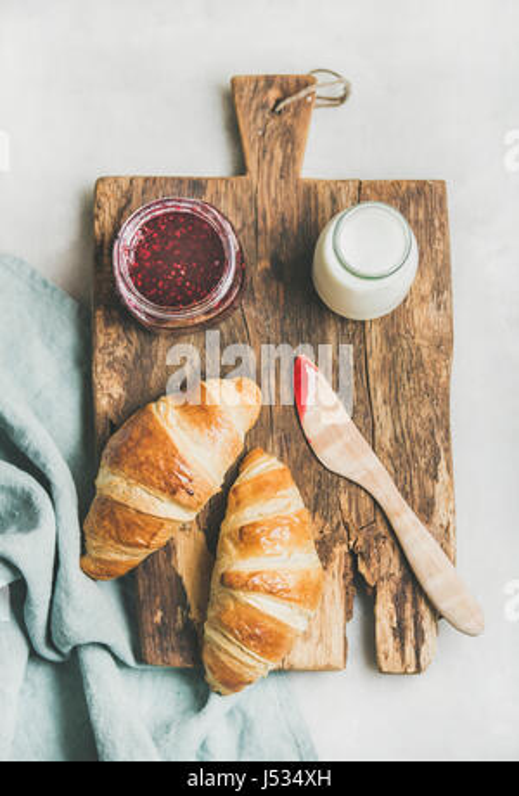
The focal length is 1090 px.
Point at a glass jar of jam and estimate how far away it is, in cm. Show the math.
Location: (179, 263)
Edge pixels: (160, 199), (194, 326)
Apparent size = sqrt((194 - 160)^2 + (326 - 199)^2) = 131 px
Actual size: about 7.3 cm
Distance from the camera = focal length * actual size / apparent size = 1090 * 7.3 / 131 = 60.7 cm
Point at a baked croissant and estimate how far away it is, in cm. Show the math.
Location: (260, 577)
Edge pixels: (241, 689), (277, 461)
Apparent size = sqrt((277 - 241)^2 + (689 - 461)^2) = 231 px
Actual size: about 12.8 cm
Distance from the camera = focal length * actual size / apparent size = 1090 * 12.8 / 231 = 60.4 cm
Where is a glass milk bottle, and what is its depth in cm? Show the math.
Location: (365, 262)
Edge pixels: (346, 317), (384, 205)
Apparent size = sqrt((384 - 346)^2 + (317 - 205)^2) = 118 px
Actual size: about 6.5 cm
Distance from the camera = focal length * actual size / apparent size = 1090 * 6.5 / 118 = 60.0 cm
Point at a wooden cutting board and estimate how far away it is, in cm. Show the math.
Location: (296, 320)
Edge pixels: (255, 77), (333, 668)
Apparent size = sqrt((333 - 255)^2 + (668 - 77)^2) = 596 px
Actual size: about 35.4 cm
Distance from the camera = focal length * actual size / apparent size = 1090 * 35.4 / 596 = 64.7 cm
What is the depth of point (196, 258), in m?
0.609
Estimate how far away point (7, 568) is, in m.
0.620
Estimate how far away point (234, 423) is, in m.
0.613
